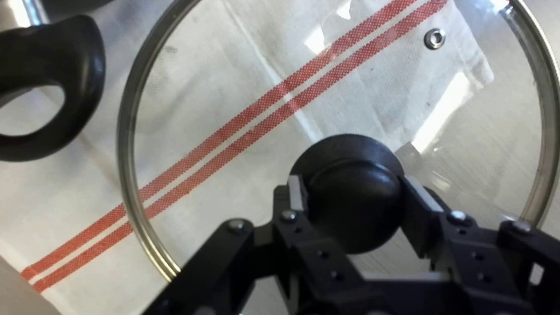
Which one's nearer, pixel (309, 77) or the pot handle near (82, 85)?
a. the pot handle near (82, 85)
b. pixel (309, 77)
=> a.
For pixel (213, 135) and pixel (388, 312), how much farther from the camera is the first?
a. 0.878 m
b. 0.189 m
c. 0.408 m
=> b.
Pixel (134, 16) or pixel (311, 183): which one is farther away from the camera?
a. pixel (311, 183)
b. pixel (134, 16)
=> b.
